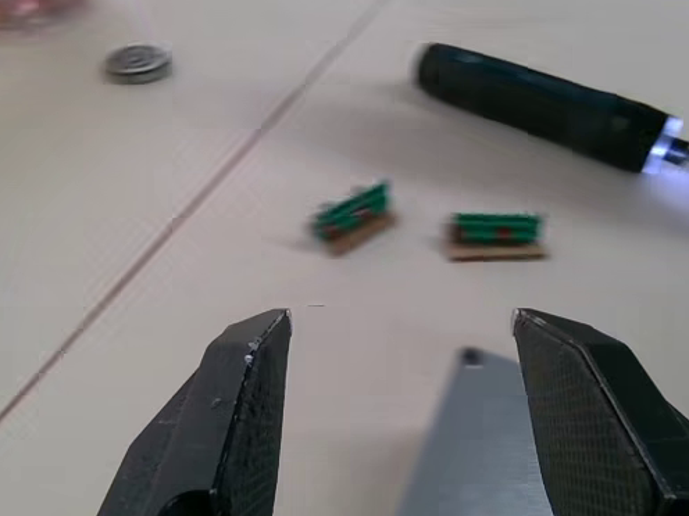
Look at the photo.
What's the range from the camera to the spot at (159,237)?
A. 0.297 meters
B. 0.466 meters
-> A
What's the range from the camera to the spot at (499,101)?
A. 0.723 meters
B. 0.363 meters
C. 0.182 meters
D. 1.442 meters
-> B
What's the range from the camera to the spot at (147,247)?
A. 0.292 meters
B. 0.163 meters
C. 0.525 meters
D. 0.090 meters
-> A
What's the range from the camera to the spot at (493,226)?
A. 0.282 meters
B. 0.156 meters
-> A
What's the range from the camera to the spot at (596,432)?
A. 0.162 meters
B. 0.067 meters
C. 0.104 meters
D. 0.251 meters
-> B
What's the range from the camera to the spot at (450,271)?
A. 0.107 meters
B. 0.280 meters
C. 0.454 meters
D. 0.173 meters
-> B
